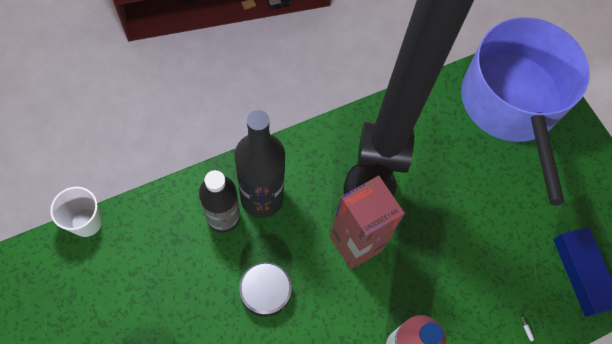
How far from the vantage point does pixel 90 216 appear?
108.7 cm

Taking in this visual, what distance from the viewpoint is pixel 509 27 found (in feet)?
3.843

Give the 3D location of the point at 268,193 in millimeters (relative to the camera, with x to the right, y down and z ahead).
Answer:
(-59, 34, 998)

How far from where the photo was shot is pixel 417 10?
62.9 centimetres

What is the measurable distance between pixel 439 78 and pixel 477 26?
3.129 feet

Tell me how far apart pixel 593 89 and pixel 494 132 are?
102.7 centimetres

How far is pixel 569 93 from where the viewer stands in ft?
3.863

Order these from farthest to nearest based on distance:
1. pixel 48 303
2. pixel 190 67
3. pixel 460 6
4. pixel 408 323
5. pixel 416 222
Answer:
1. pixel 190 67
2. pixel 416 222
3. pixel 48 303
4. pixel 408 323
5. pixel 460 6

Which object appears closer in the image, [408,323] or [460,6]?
[460,6]

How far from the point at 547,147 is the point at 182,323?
0.664 meters

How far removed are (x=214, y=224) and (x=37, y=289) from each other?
30.6 centimetres

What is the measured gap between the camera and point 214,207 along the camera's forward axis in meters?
0.975

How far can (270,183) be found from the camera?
0.960 meters

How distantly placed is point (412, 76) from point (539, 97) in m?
0.603

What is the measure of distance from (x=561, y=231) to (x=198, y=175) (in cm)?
65.1

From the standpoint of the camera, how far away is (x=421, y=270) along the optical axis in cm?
108.2

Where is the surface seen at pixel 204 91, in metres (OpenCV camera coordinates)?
(-0.311, -0.246, 1.943)

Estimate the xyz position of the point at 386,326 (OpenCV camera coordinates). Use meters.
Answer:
(0.133, 0.255, 1.043)

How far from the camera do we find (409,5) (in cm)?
210.3

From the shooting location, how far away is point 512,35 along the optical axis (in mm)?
1199

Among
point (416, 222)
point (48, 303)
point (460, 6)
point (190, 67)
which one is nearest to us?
point (460, 6)

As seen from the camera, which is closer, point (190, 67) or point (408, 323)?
point (408, 323)

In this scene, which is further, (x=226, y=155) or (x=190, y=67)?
(x=190, y=67)
